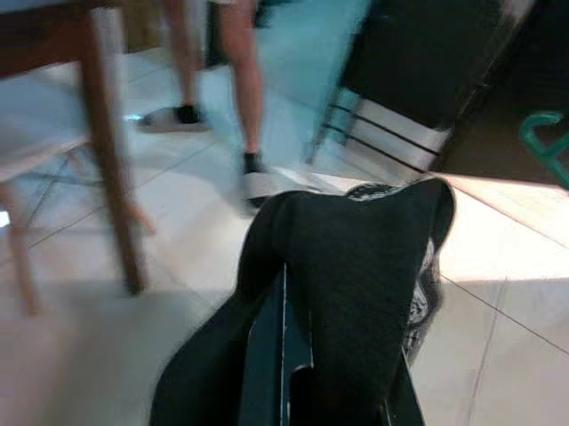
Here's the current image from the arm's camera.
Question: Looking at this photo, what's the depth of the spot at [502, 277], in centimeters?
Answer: 120.8 centimeters

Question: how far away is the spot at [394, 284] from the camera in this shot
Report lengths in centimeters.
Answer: 8.0 centimeters

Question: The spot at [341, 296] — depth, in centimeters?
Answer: 7.8 centimeters

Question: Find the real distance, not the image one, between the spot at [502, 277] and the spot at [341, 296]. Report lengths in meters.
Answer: 1.340 meters

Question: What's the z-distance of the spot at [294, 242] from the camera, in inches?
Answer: 3.8 inches

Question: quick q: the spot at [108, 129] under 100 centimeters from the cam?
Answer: Yes

